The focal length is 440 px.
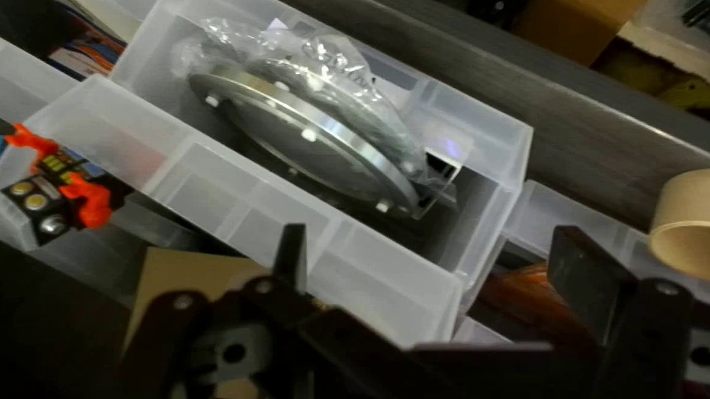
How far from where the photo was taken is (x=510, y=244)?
34.2 centimetres

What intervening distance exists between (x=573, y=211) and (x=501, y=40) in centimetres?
13.9

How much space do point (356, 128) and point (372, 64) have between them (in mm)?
63

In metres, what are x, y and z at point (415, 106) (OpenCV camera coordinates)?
(0.040, -0.061, 0.293)

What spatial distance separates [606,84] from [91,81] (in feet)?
1.067

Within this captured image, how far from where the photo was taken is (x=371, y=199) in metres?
0.352

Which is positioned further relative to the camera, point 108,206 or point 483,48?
point 483,48

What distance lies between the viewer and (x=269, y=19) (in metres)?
0.294

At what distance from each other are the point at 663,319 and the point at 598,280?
34 mm

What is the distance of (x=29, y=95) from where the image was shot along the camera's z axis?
1.002ft

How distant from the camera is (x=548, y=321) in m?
0.477

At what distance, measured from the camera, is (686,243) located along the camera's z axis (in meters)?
0.294

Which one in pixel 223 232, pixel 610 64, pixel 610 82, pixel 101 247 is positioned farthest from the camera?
pixel 610 64

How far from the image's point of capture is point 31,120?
0.258m

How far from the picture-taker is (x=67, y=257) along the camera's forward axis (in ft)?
1.122

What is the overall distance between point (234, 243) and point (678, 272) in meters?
0.303

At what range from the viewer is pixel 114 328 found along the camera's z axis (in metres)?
0.517

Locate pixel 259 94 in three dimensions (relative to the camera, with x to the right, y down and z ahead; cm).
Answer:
(-5.7, -6.2, 26.2)

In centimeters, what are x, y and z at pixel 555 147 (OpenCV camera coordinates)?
(14.4, -3.8, 32.2)

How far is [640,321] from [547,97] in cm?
22.4

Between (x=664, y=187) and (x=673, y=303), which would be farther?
(x=664, y=187)

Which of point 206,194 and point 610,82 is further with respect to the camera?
point 610,82

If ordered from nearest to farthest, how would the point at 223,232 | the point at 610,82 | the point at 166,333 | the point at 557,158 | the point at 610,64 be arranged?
the point at 166,333
the point at 223,232
the point at 610,82
the point at 557,158
the point at 610,64
